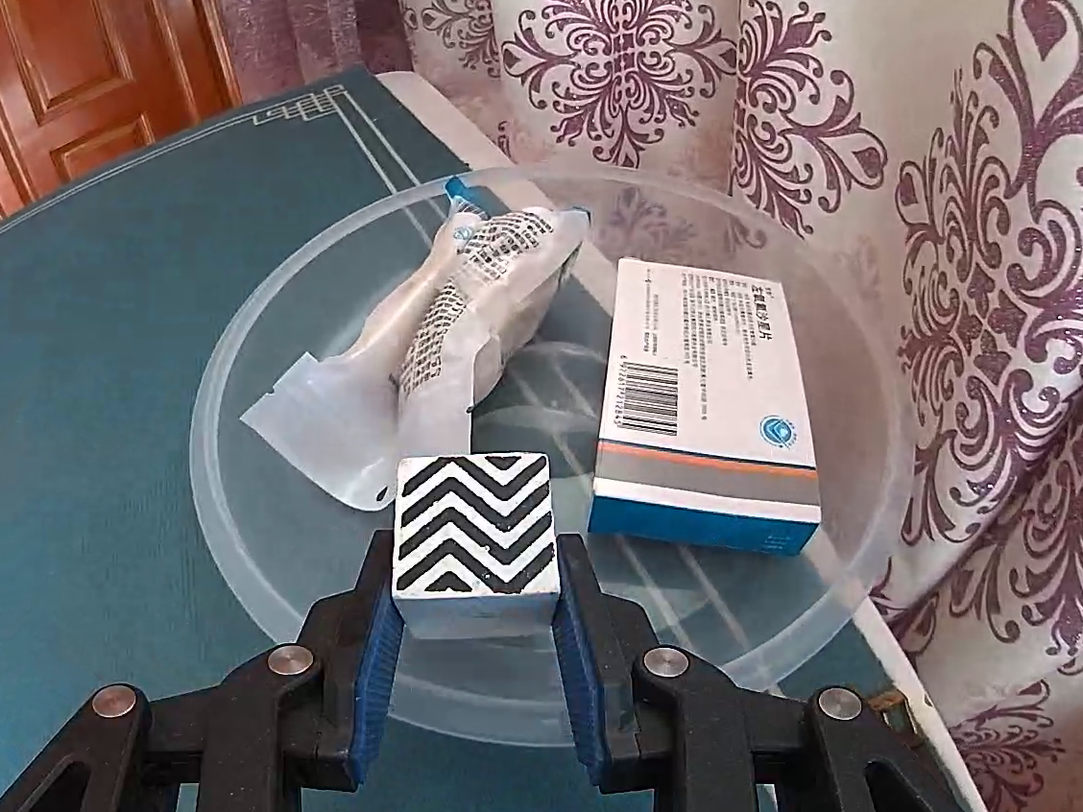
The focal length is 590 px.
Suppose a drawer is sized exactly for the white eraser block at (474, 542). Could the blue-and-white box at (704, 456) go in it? No
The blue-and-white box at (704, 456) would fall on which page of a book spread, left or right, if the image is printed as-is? Right
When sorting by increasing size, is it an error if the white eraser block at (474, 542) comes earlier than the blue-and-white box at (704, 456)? No
